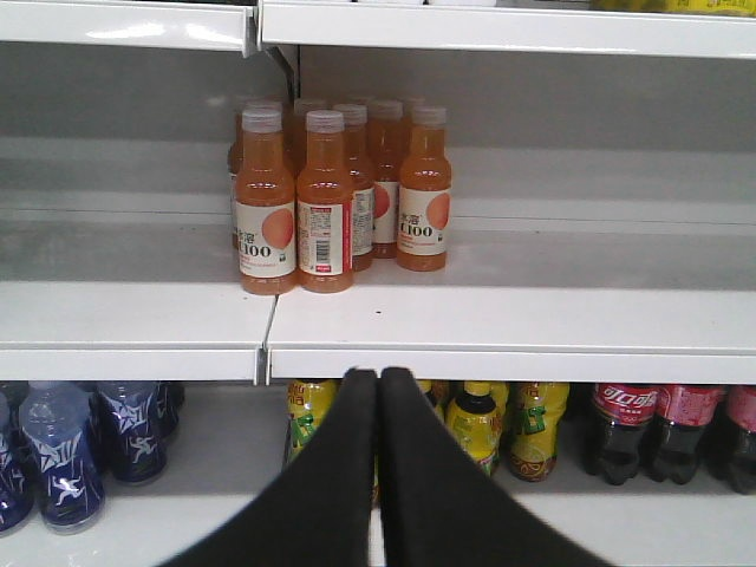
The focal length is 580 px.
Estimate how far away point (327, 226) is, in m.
0.631
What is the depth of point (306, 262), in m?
0.655
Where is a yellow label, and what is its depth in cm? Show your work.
Location: (539, 401)
Opposite edges: (513, 428), (557, 432)
Size in the image = sqrt((557 - 513)^2 + (432 - 428)^2) = 44 px
Actual size ≈ 5.7 cm
Depth = focal length * actual size / size in the image = 580 * 5.7 / 44 = 75.1 cm
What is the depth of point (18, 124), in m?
0.798
